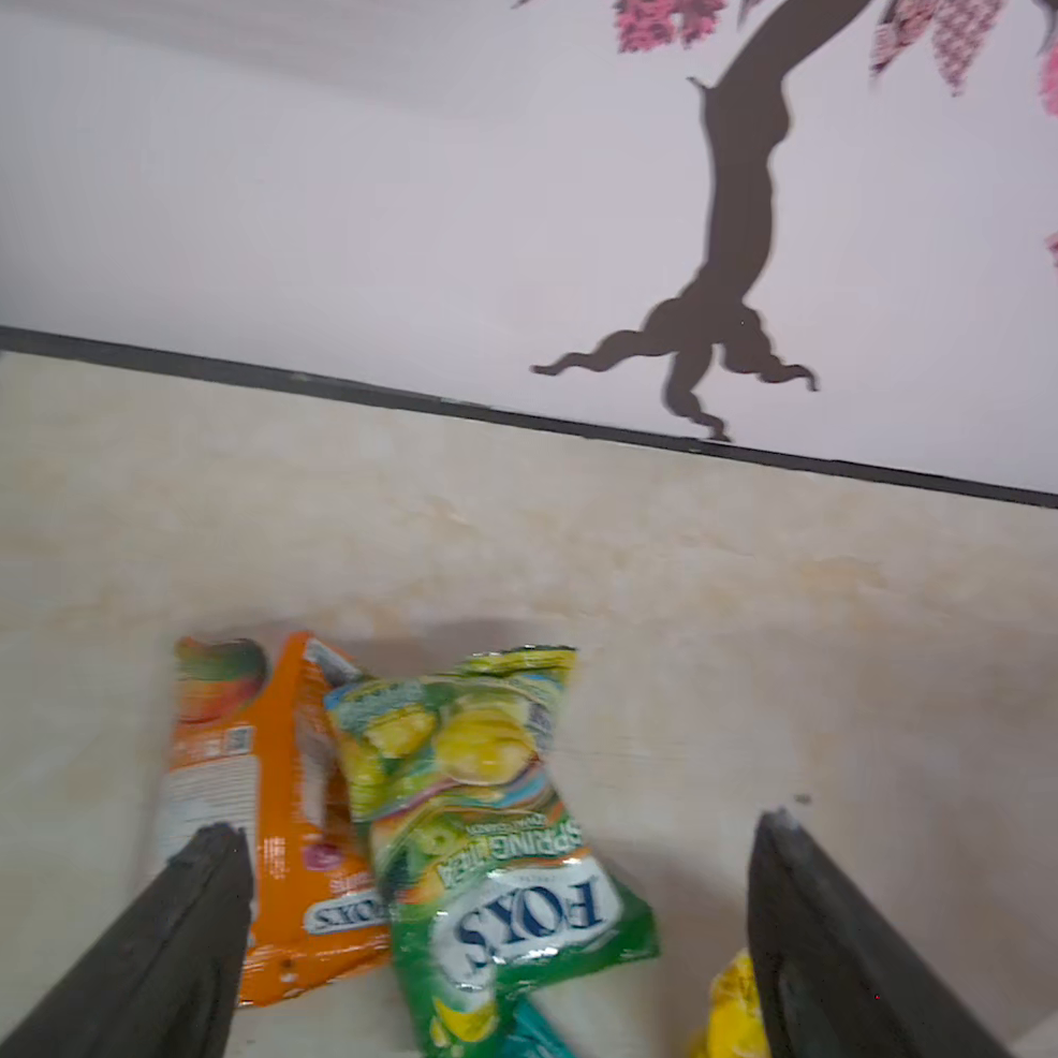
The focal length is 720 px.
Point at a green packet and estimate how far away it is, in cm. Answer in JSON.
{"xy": [511, 915], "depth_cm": 31.4}
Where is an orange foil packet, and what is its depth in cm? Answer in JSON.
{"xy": [253, 772], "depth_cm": 32.4}
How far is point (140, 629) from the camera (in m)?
0.414
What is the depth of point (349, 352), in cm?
59.8
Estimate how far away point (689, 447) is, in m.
0.648
